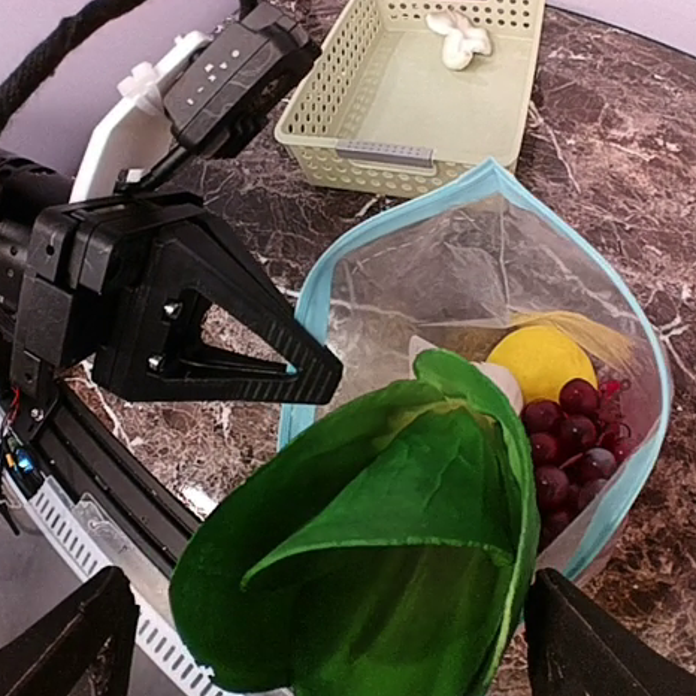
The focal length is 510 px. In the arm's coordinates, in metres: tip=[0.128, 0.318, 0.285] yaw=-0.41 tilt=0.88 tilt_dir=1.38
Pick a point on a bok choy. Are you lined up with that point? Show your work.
Bok choy: pixel (372, 536)
Where the gripper would land if lowered vertically: (366, 588)
Gap right in the image ≈ 0.011 m
Gap up in the image ≈ 0.013 m
Image right, in the arm's axes = (cos(yaw), sin(yaw)) = (cos(-0.41), sin(-0.41)) = (0.917, -0.399)
Image up, in the arm's axes = (-sin(yaw), cos(yaw)) = (0.399, 0.917)
Move = gap right × image right + gap up × image up = 0.011 × (0.917, -0.399) + 0.013 × (0.399, 0.917) = (0.015, 0.008) m
Target = tip + move = (0.128, 0.318) + (0.015, 0.008) = (0.143, 0.326) m
Length of the move = √(0.015² + 0.008²) = 0.017 m
Lined up (within 0.02 m)? 0.017 < 0.02, so yes
